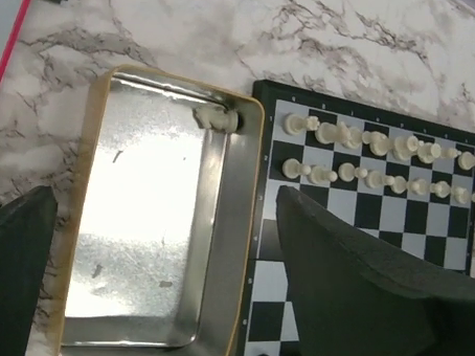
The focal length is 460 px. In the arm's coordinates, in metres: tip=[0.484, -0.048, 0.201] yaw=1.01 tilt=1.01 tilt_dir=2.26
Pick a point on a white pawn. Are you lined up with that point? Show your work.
White pawn: pixel (294, 169)
Spot straight below the gripper: (57, 180)
Error right in the picture ≈ 0.181 m
Error up in the picture ≈ 0.006 m
Picture right, in the arm's axes = (cos(yaw), sin(yaw)) = (cos(1.01), sin(1.01)) = (0.532, 0.847)
Picture up, in the arm's axes = (-sin(yaw), cos(yaw)) = (-0.847, 0.532)
Move = error right × picture right + error up × picture up = 0.181 × (0.532, 0.847) + 0.006 × (-0.847, 0.532) = (0.091, 0.156) m
Target = tip + move = (0.484, -0.048) + (0.091, 0.156) = (0.575, 0.108) m
Distance to move = √(0.091² + 0.156²) = 0.181 m
Lined up (within 0.02 m)? 0.181 ≥ 0.02, so no
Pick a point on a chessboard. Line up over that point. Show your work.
Chessboard: pixel (414, 219)
Spot straight below the gripper: (57, 180)
Error right in the picture ≈ 0.329 m
Error up in the picture ≈ -0.043 m
Picture right, in the arm's axes = (cos(yaw), sin(yaw)) = (cos(1.01), sin(1.01)) = (0.532, 0.847)
Picture up, in the arm's axes = (-sin(yaw), cos(yaw)) = (-0.847, 0.532)
Move = error right × picture right + error up × picture up = 0.329 × (0.532, 0.847) + (-0.043) × (-0.847, 0.532) = (0.211, 0.256) m
Target = tip + move = (0.484, -0.048) + (0.211, 0.256) = (0.695, 0.208) m
Distance to move = √(0.211² + 0.256²) = 0.332 m
Lined up already (within 0.02 m)? 0.332 ≥ 0.02, so no
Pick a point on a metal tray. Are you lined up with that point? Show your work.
Metal tray: pixel (164, 170)
Spot straight below the gripper: (57, 180)
Error right in the picture ≈ 0.079 m
Error up in the picture ≈ 0.006 m
Picture right, in the arm's axes = (cos(yaw), sin(yaw)) = (cos(1.01), sin(1.01)) = (0.532, 0.847)
Picture up, in the arm's axes = (-sin(yaw), cos(yaw)) = (-0.847, 0.532)
Move = error right × picture right + error up × picture up = 0.079 × (0.532, 0.847) + 0.006 × (-0.847, 0.532) = (0.037, 0.070) m
Target = tip + move = (0.484, -0.048) + (0.037, 0.070) = (0.521, 0.022) m
Distance to move = √(0.037² + 0.070²) = 0.079 m
Lined up (within 0.02 m)? 0.079 ≥ 0.02, so no
